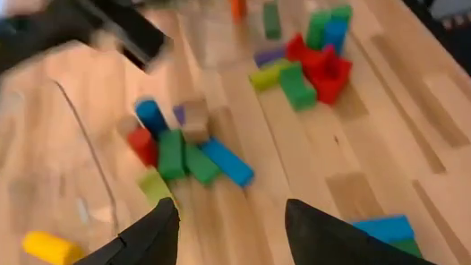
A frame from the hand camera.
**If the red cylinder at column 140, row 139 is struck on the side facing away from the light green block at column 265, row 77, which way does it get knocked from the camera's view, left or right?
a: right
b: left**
a

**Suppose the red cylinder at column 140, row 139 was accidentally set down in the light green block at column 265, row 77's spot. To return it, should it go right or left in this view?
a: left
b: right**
a

